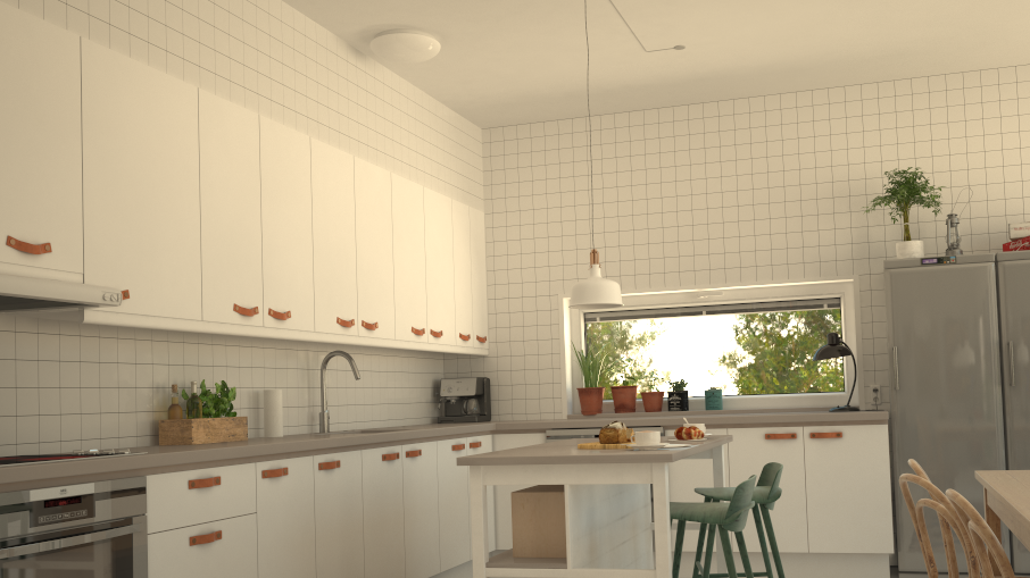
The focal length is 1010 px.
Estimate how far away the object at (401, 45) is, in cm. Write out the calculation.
Edge pixels: (369, 46), (441, 46)
Actual size ~ 36.1 cm
Size in pixels = 441 - 369 = 72 px
Depth = focal length * actual size / size in pixels = 1010 * 36.1 / 72 = 506.4 cm
